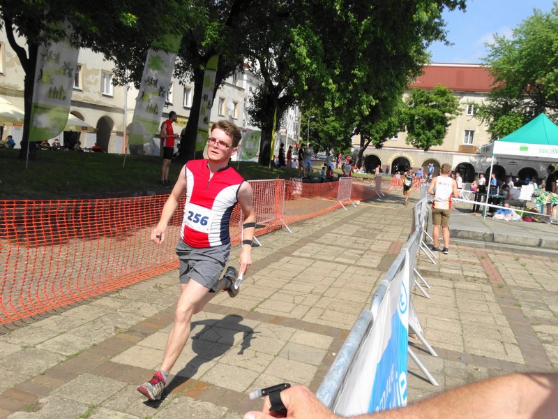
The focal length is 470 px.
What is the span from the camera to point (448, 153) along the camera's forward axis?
63594 mm

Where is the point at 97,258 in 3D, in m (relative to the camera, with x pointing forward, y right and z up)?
(6.68, -2.60, -0.70)

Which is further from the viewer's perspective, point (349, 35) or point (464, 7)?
point (464, 7)

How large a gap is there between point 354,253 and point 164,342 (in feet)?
18.5

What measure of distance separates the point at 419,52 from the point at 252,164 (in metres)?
9.60

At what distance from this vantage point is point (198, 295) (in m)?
3.45

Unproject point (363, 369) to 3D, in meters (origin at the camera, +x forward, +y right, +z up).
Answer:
(1.83, 0.33, -0.62)

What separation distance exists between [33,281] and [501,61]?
129 feet

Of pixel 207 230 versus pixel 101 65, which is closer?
pixel 207 230

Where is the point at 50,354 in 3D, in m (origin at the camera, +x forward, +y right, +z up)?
(3.87, -1.89, -1.20)

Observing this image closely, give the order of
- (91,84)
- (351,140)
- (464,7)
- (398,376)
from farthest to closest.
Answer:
(351,140) → (91,84) → (464,7) → (398,376)

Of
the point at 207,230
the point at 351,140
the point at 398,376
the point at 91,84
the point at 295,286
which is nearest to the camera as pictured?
the point at 398,376

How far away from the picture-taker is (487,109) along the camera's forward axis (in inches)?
1610

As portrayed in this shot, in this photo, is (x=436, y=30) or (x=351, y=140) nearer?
(x=436, y=30)

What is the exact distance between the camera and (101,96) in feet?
108

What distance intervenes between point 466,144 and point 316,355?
6486 cm

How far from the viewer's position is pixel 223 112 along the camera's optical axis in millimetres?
46406

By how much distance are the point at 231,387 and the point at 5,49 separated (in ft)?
93.2

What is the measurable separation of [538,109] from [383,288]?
41.7m

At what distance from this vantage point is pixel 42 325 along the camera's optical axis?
4.41 metres

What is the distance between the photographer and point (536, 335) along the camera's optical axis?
534 cm

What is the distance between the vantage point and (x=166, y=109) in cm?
3841

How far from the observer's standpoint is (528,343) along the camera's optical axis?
16.6 ft
